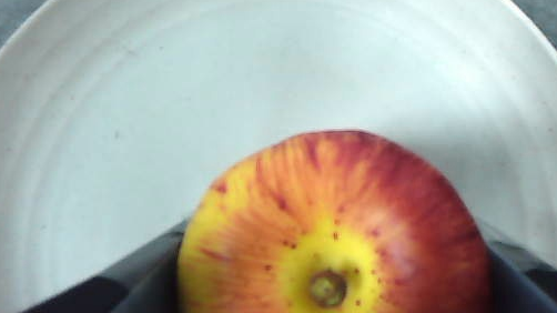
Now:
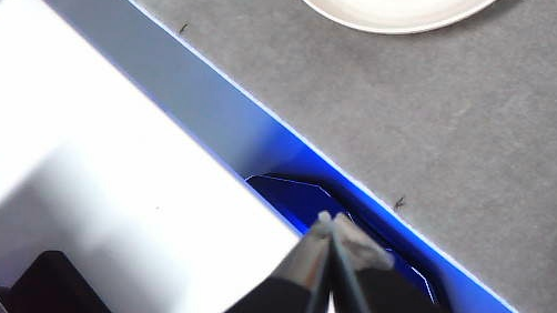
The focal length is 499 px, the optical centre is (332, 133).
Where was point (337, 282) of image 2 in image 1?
on the gripper
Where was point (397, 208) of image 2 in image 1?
out of view
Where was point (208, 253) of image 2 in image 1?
out of view
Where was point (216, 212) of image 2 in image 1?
out of view
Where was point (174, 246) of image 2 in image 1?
out of view
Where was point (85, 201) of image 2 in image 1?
out of view
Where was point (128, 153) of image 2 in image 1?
out of view
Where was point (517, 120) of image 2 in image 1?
out of view
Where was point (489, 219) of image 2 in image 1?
out of view
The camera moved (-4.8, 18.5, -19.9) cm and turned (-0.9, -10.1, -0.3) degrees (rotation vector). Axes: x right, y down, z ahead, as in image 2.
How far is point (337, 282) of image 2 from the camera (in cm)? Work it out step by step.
Same point in image 1: it moves with the camera, so can't triangulate
Estimated depth ~ 11.1 cm
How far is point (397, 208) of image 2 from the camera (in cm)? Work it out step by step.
Same point in image 1: out of view, so can't triangulate
Estimated depth ~ 32.2 cm
